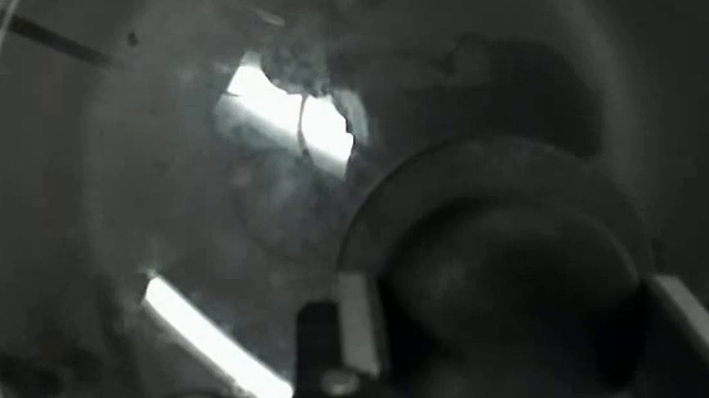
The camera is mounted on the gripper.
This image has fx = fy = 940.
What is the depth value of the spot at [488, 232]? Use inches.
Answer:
6.6
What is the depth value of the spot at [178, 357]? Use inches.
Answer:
9.4
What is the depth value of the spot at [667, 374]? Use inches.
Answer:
6.0
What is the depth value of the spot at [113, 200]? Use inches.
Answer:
9.4
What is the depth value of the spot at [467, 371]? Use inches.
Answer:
6.7
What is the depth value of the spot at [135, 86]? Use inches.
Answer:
9.4
